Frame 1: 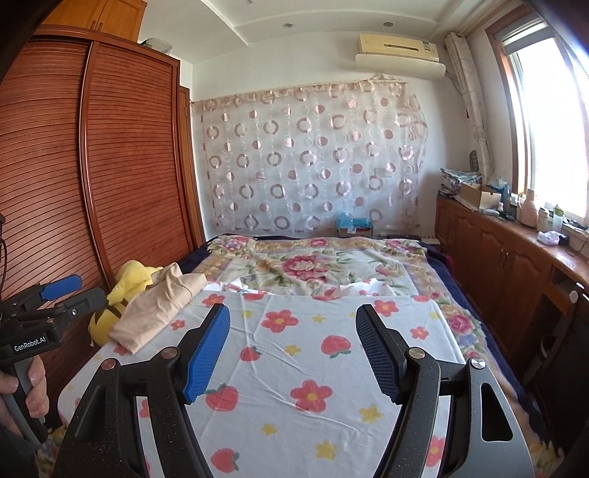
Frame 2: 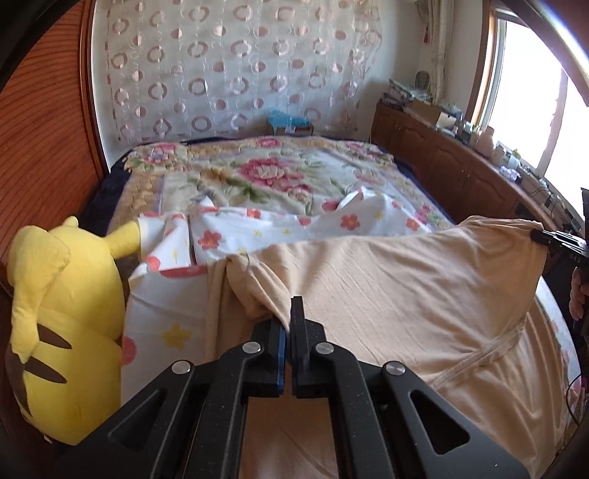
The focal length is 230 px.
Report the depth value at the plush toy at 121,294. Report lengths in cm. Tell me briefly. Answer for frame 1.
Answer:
57.4 centimeters, roughly.
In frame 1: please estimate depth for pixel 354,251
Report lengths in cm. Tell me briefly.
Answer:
Roughly 135.3 centimeters.
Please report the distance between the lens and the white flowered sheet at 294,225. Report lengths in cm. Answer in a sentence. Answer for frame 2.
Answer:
I'd estimate 63.7 centimeters.
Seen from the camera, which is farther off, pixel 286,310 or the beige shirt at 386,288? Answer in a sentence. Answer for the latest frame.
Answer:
The beige shirt at 386,288 sits farther back.
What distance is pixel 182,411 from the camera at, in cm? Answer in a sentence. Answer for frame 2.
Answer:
It's about 5.0 centimeters away.
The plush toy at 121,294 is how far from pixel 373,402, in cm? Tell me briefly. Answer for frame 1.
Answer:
Looks like 74.0 centimeters.
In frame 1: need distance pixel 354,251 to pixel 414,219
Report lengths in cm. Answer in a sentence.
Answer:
It comes to 107.0 centimeters.
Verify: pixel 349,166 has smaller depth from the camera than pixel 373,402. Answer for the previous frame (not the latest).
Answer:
No
